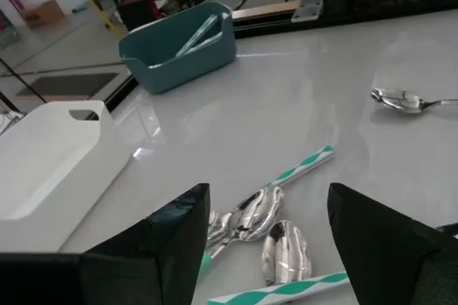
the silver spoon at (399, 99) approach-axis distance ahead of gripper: 20.5 centimetres
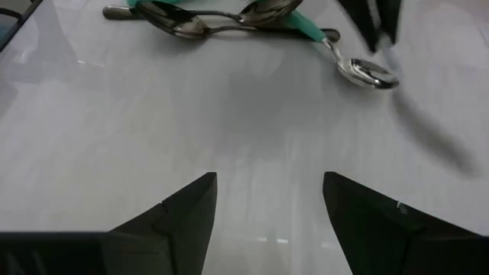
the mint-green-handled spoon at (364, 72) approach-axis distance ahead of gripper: 12.9 centimetres
